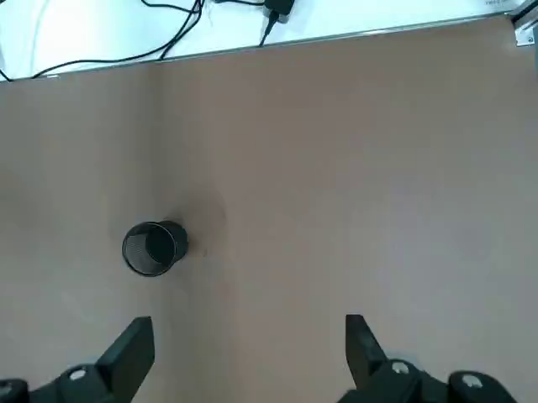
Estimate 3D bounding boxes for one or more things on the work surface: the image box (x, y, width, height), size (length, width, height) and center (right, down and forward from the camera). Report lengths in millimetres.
- black mesh pen holder: [122, 221, 66, 56]; [99, 90, 82]; [-196, 76, 580] mm

